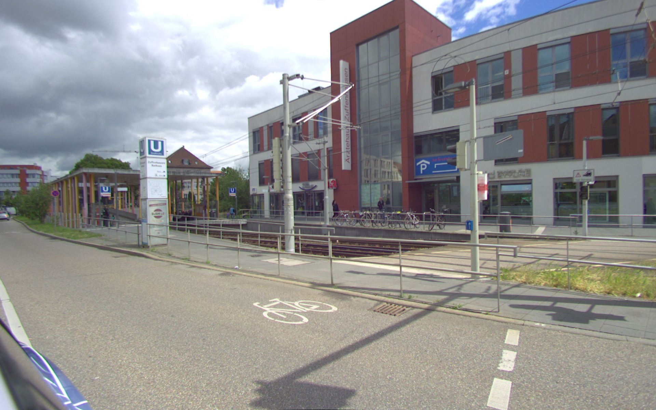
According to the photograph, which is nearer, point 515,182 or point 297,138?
point 515,182

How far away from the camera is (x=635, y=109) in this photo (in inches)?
716

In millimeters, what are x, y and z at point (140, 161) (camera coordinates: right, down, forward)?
(-6833, -1547, 12790)

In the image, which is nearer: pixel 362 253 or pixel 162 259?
pixel 162 259

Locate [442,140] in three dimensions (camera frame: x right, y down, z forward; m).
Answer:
(8.44, -4.32, 24.08)

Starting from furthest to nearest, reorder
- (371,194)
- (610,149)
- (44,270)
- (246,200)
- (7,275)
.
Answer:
1. (246,200)
2. (371,194)
3. (610,149)
4. (44,270)
5. (7,275)

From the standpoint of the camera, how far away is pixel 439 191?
83.7 feet

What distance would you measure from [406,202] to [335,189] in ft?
23.1

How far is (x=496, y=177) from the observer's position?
2182 centimetres

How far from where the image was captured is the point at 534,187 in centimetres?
2054

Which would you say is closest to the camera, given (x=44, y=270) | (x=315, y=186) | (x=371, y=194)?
(x=44, y=270)

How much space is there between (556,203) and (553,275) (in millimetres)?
16435

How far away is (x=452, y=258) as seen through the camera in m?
10.3

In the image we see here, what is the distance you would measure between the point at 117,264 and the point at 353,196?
2096 centimetres

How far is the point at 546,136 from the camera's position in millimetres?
20225

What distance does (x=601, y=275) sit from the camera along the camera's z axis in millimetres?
6261

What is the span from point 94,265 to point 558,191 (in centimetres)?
2300

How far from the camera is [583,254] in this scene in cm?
1015

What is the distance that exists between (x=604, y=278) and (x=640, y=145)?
54.0 ft

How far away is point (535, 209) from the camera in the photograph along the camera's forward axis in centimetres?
2062

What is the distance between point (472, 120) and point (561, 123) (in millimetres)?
17190

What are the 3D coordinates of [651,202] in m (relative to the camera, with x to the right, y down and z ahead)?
(19.63, -0.10, 20.36)

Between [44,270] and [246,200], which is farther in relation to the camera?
[246,200]
